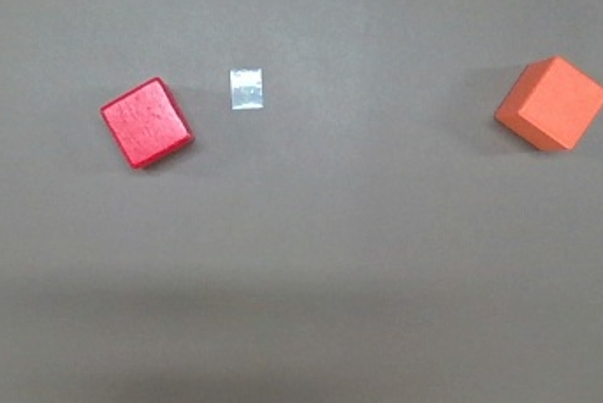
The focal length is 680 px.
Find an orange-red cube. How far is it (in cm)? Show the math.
Position in the image: (551, 104)
Edge pixels: (527, 141), (577, 67)
Size in the image = sqrt((577 - 527)^2 + (141 - 67)^2) = 89 px
Physical size: about 6.2 cm
Distance from the camera = focal length * physical size / size in the image = 680 * 6.2 / 89 = 47.4 cm
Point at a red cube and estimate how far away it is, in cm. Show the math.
Position in the image: (146, 124)
Edge pixels: (129, 92), (165, 156)
Size in the image = sqrt((165 - 129)^2 + (156 - 92)^2) = 73 px
Physical size: about 5.2 cm
Distance from the camera = focal length * physical size / size in the image = 680 * 5.2 / 73 = 48.4 cm
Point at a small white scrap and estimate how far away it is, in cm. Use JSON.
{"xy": [247, 92], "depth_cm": 53.1}
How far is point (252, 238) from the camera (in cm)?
54.9
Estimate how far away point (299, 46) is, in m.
0.526
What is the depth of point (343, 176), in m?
0.542
